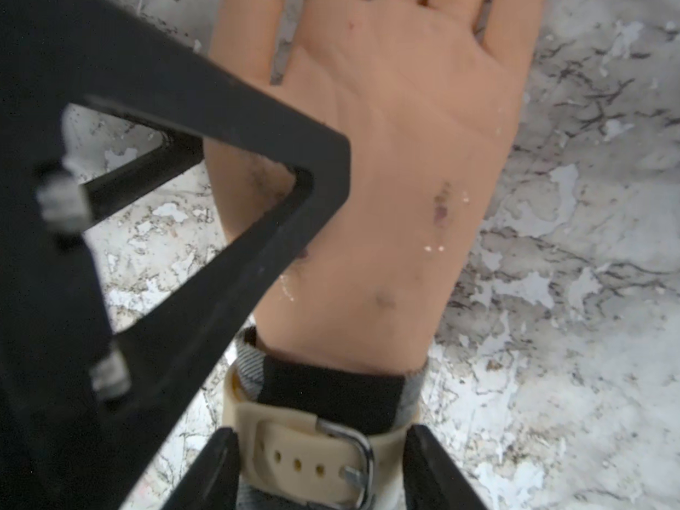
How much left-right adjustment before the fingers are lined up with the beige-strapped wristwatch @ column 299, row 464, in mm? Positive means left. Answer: 4
